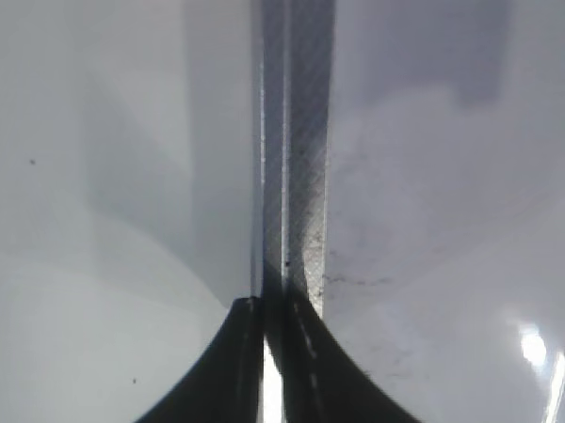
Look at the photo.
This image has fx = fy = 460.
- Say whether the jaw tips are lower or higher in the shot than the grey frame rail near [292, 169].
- In the shot, the jaw tips appear lower than the grey frame rail near [292, 169].
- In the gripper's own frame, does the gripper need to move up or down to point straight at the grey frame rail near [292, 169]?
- Shift up.
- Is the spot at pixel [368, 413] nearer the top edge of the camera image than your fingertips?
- No.
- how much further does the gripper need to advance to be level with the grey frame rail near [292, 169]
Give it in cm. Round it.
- Around 1 centimetre forward.
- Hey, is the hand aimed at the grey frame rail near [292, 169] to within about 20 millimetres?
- No
